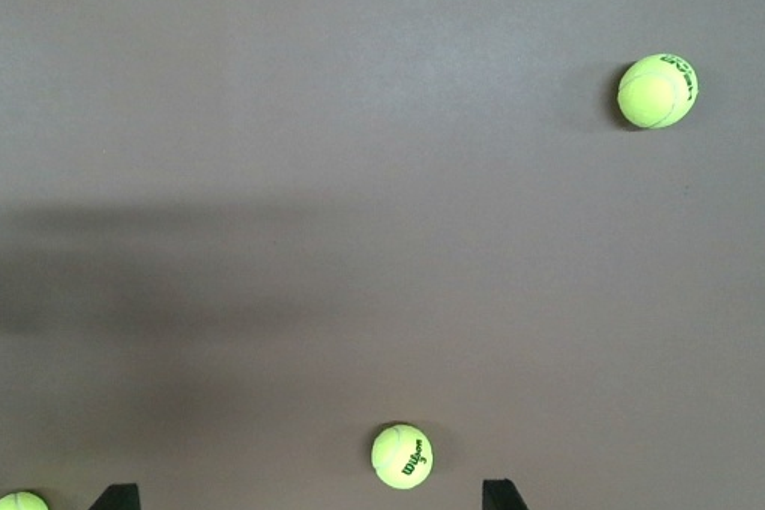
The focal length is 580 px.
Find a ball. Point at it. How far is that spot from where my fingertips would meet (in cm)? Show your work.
Where the fingertips would meet: at (312, 489), depth ≈ 16.4 cm
Ball: at (657, 88), depth ≈ 51.9 cm
Forward = object depth - fingertip depth = 51.9 - 16.4 = 35.5 cm
Right of the fingertips ≈ 28.8 cm
Down from the fingertips ≈ -23.2 cm
Straight-line distance = sqrt(forward^2 + right^2 + down^2) = sqrt(35.5^2 + 28.8^2 + (-23.2)^2) = 51.3 cm
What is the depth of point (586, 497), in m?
0.698
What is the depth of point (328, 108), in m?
0.583
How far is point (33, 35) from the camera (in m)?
0.570
